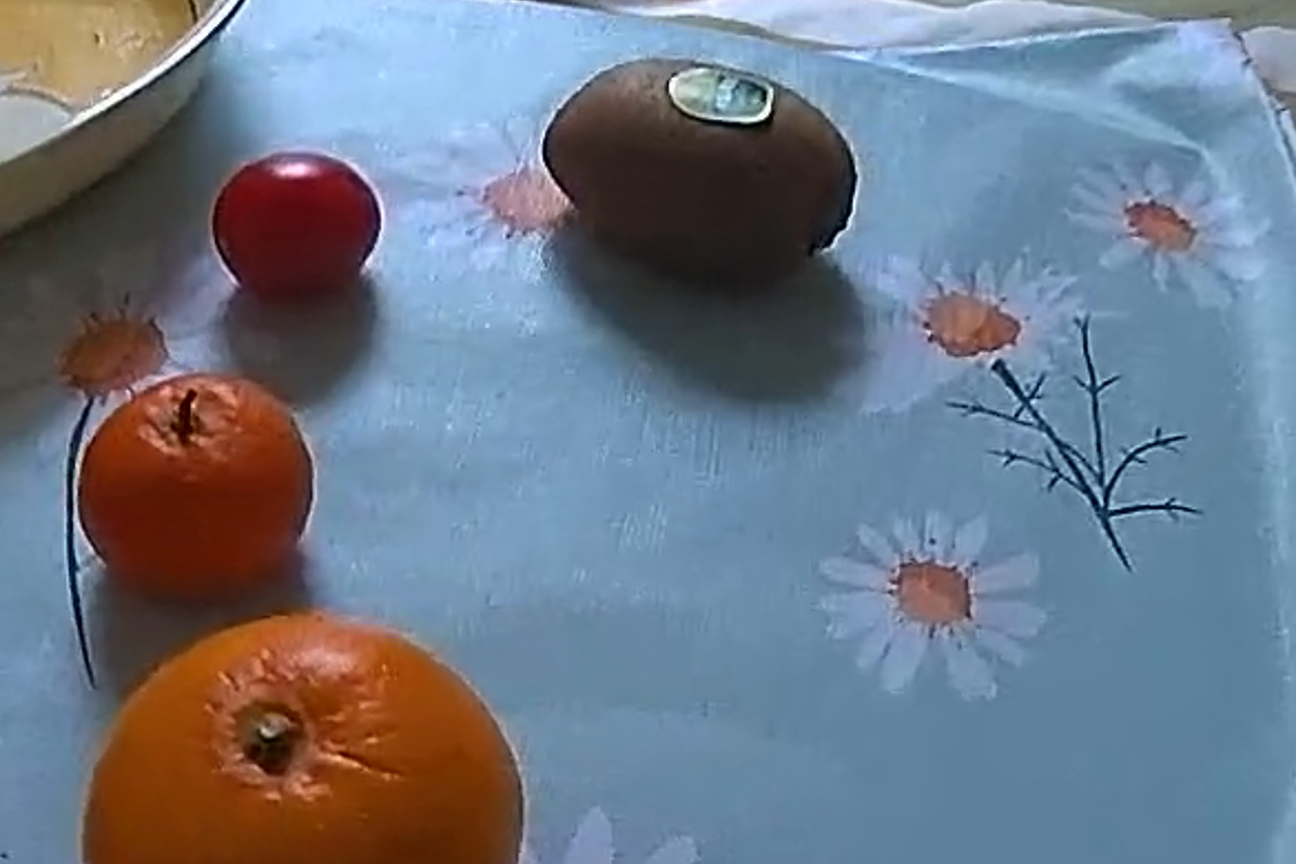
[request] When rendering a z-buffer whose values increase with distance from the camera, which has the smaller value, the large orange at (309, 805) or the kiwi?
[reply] the large orange
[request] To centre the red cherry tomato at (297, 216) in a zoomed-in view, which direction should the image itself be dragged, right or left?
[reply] right
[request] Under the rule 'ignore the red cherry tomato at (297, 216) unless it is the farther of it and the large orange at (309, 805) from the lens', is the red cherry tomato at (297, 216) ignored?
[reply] no
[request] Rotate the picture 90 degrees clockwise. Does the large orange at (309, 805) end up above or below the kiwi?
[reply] above
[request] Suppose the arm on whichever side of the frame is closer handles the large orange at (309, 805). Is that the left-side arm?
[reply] yes
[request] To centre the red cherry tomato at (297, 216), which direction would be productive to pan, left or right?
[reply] left
